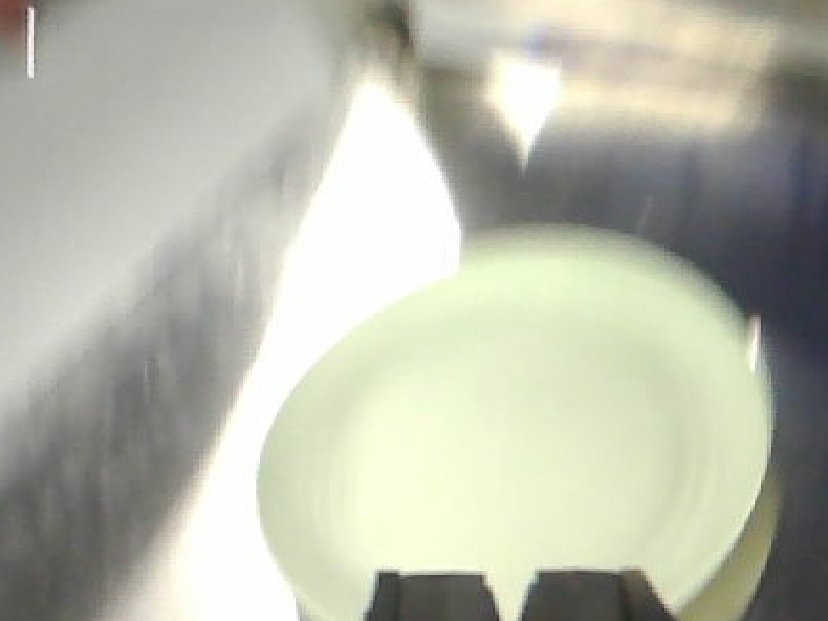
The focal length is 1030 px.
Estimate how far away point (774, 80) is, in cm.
60.4
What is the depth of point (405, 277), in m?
0.549
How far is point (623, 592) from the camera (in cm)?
10.7
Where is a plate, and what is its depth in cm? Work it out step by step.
Location: (516, 439)
Edges: (257, 468), (772, 432)
Apparent size = √((772 − 257)² + (468 − 432)²) = 516 px
Actual size ≈ 21.9 cm
Depth = focal length × actual size ÷ apparent size = 1030 × 21.9 ÷ 516 = 43.7 cm
